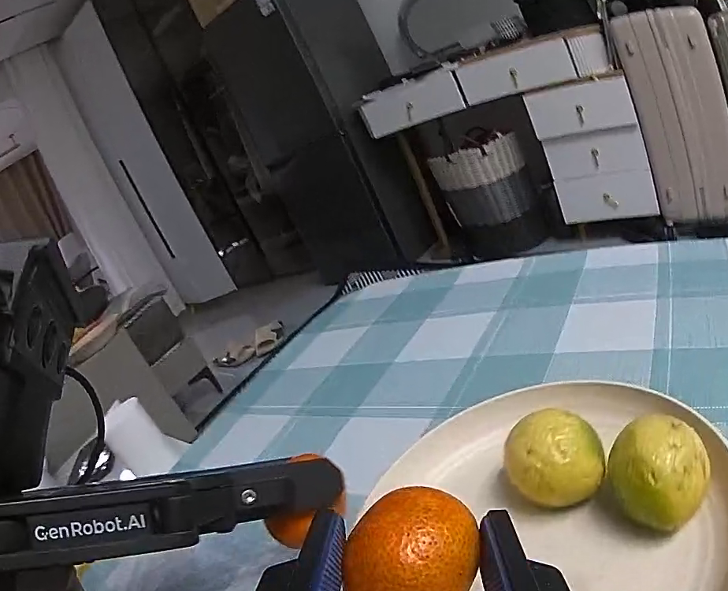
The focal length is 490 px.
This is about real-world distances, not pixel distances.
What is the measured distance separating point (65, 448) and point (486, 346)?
3.462ft

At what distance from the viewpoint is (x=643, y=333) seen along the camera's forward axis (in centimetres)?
31.8

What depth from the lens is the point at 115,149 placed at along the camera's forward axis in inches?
120.91

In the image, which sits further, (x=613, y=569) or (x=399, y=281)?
(x=399, y=281)

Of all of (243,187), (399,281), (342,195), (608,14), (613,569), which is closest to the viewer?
(613,569)

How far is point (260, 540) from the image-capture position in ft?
0.967

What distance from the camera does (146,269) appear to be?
341.0 centimetres

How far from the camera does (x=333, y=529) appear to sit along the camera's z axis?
10.5cm

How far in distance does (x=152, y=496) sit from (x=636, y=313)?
36.2cm

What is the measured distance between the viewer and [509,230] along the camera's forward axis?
1.758 meters

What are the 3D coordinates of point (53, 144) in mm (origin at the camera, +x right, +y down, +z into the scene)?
(-2277, -1254, 2931)

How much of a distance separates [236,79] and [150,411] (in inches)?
63.38

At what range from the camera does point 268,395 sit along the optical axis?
494 millimetres

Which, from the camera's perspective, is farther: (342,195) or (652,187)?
(342,195)

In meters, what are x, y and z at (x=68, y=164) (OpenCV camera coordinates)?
(-2.163, -1.094, 3.023)

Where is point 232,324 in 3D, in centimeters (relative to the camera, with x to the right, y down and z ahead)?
(-73.9, 14.1, 266.9)

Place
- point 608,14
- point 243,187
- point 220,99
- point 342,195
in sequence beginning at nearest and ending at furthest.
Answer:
point 608,14 → point 342,195 → point 220,99 → point 243,187

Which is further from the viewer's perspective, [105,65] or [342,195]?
[105,65]

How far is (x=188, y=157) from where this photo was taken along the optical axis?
2716mm

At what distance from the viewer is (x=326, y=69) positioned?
1894mm

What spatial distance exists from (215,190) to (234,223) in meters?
0.237

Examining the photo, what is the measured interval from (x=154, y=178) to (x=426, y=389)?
312.4cm

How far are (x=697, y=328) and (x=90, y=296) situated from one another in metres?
2.035
